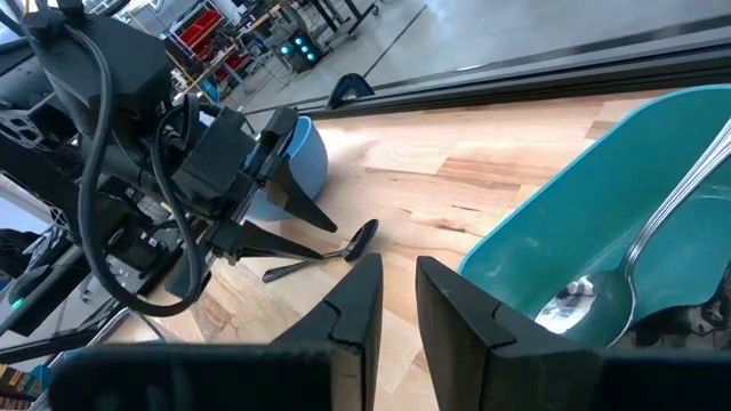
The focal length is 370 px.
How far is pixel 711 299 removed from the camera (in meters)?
0.15

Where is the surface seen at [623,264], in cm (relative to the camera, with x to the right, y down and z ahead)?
(12.1, 2.7, 17.3)

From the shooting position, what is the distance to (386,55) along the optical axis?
138.37 inches

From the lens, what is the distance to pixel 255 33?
5.06m

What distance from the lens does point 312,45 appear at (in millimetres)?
4730

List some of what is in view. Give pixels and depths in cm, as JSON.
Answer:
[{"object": "silver metal spoon", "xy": [640, 244], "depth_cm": 16.6}, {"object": "teal plastic tray", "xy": [594, 244], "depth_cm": 19.7}]

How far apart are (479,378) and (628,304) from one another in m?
0.14

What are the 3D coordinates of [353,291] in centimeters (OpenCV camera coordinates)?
(-0.3, 1.8, 7.8)

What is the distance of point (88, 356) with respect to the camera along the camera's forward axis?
34mm

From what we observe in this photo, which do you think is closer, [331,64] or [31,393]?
[31,393]

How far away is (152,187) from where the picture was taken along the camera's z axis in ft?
0.95

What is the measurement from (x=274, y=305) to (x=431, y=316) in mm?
313

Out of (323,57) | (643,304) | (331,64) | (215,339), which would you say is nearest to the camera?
(643,304)

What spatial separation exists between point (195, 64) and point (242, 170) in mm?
5598

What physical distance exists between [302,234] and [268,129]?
0.15 meters

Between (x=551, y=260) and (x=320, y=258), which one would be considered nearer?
(x=551, y=260)

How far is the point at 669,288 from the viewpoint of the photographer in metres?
0.17

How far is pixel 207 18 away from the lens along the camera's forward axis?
4877mm
